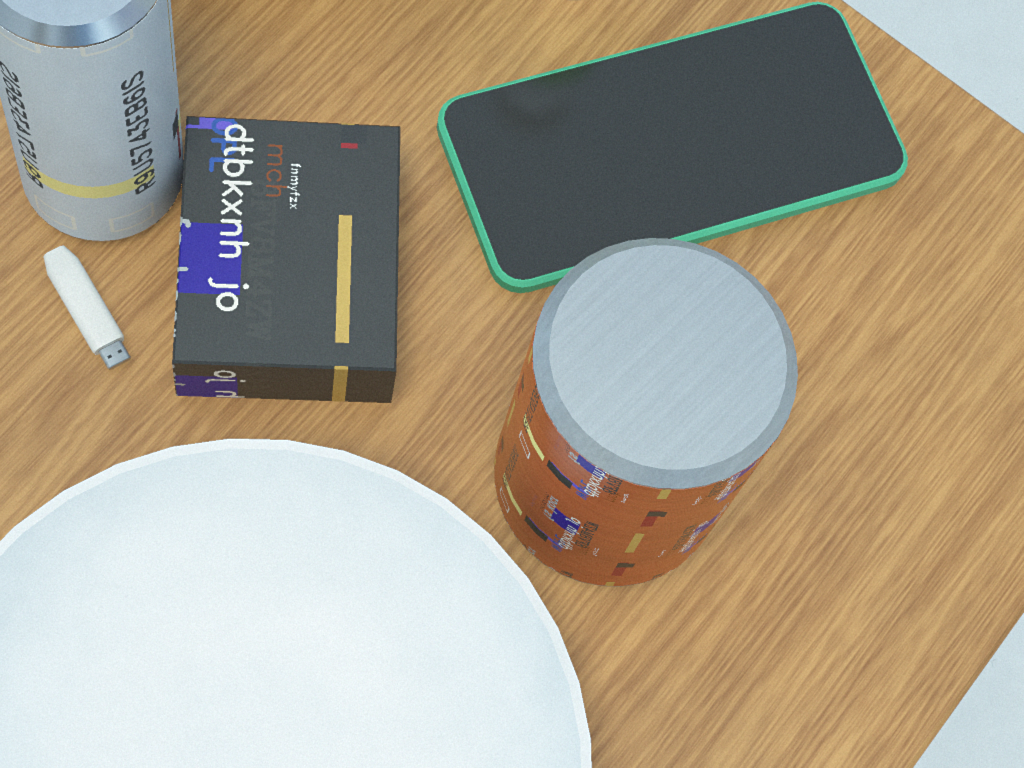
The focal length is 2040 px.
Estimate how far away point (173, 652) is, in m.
0.62
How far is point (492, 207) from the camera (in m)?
0.68
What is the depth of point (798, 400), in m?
0.68
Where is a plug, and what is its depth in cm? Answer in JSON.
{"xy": [86, 306], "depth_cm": 65.3}
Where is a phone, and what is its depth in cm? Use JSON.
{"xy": [670, 142], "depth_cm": 69.5}
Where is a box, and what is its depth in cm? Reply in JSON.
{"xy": [288, 261], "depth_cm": 64.0}
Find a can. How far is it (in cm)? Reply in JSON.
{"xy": [641, 409], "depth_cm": 55.0}
